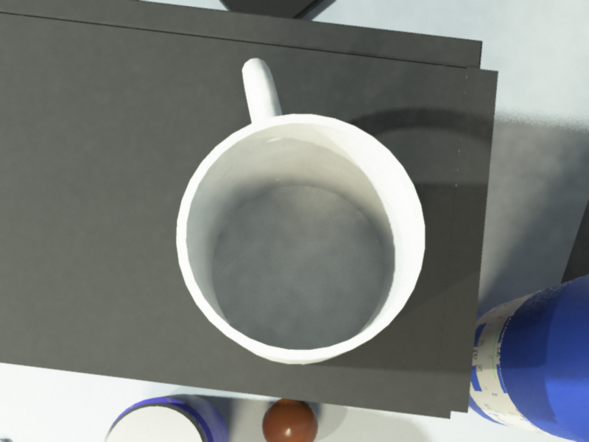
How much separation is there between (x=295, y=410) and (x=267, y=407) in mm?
41

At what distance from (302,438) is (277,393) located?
0.24m

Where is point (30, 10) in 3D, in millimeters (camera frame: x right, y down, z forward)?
(-125, -100, 437)

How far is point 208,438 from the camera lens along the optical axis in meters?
0.54

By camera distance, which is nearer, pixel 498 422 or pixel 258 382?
pixel 258 382

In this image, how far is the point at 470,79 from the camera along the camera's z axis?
43.2cm

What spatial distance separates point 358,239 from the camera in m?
0.42

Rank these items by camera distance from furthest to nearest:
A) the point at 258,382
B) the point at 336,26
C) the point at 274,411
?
1. the point at 274,411
2. the point at 336,26
3. the point at 258,382

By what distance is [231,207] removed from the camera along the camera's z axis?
1.313 ft

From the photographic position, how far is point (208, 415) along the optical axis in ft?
1.92

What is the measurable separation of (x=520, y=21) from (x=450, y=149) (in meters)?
0.34

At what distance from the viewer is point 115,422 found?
528mm

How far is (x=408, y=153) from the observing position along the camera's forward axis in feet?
1.40

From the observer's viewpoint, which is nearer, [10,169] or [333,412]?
[10,169]

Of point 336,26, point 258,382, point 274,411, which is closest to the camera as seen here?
point 258,382

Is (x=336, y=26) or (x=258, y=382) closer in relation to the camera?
(x=258, y=382)

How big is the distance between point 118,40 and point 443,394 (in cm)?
22.2

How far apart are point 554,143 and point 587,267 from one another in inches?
4.62

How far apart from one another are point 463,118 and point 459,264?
2.70 inches

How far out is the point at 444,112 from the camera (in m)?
0.43

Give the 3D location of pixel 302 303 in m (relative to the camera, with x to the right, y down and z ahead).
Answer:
(0.004, 0.037, 0.411)

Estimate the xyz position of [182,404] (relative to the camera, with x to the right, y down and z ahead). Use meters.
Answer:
(-0.067, 0.109, 0.547)

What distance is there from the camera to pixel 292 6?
70.9 cm
